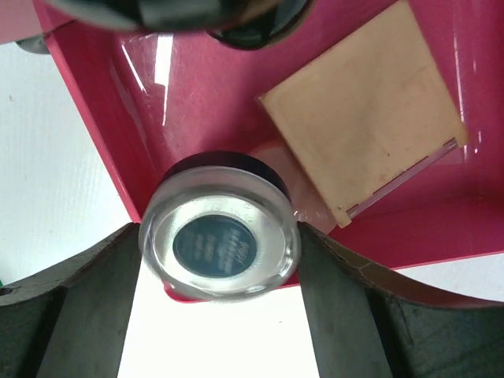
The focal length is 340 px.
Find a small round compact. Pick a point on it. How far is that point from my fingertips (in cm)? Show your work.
Where the fingertips would meet: pixel (215, 228), depth ≈ 15.0 cm
Small round compact: pixel (220, 236), depth ≈ 12.0 cm
Forward = object depth - fingertip depth = 12.0 - 15.0 = -3.0 cm
Right of the fingertips ≈ 0.2 cm
Down from the fingertips ≈ 0.0 cm
Total distance = sqrt(forward^2 + right^2 + down^2) = sqrt((-3.0)^2 + 0.2^2 + 0.0^2) = 3.0 cm
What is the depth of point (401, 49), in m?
0.129
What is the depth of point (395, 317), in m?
0.065
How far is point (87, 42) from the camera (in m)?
0.147
